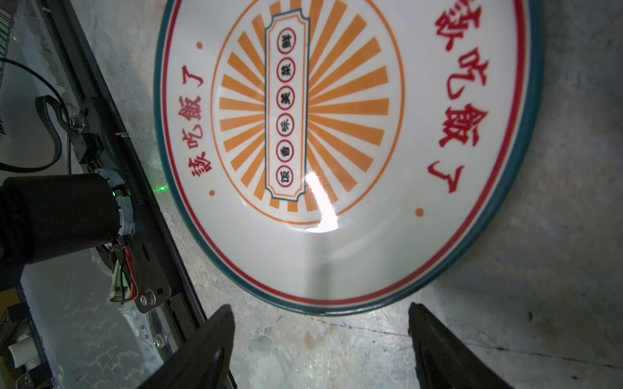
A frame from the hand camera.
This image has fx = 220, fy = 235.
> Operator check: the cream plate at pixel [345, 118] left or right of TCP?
right
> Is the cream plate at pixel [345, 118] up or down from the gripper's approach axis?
up
